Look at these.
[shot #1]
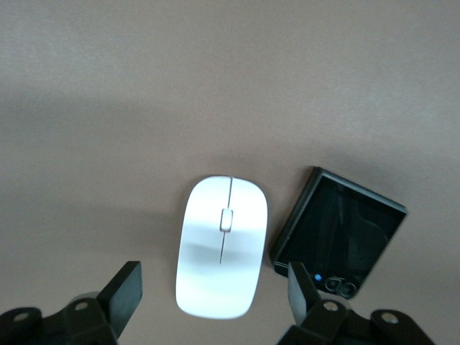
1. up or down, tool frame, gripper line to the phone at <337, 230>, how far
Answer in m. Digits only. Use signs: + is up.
0.022
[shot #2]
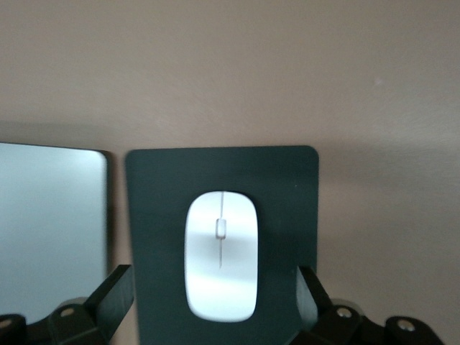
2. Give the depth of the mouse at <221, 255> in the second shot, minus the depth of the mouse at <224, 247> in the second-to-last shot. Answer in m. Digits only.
0.043
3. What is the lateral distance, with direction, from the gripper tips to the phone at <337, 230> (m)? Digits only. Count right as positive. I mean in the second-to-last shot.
0.083
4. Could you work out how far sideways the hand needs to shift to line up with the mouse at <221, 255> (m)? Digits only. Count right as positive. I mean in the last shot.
0.001
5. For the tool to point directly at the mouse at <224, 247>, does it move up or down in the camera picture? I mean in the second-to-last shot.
up
